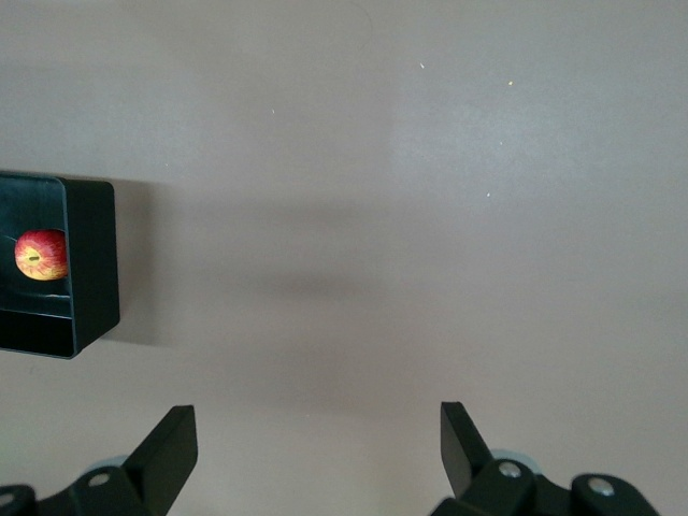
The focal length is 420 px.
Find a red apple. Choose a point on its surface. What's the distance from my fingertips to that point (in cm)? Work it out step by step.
Where the fingertips would meet: pixel (319, 411), depth: about 16.4 cm
Red apple: pixel (41, 247), depth: about 56.5 cm
Forward = object depth - fingertip depth = 56.5 - 16.4 = 40.1 cm
Right of the fingertips: about -40.8 cm
Down from the fingertips: about -7.6 cm
Total distance = sqrt(forward^2 + right^2 + down^2) = sqrt(40.1^2 + (-40.8)^2 + (-7.6)^2) = 57.7 cm
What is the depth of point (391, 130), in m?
0.530
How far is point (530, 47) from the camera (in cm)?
48.8
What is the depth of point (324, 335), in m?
0.602
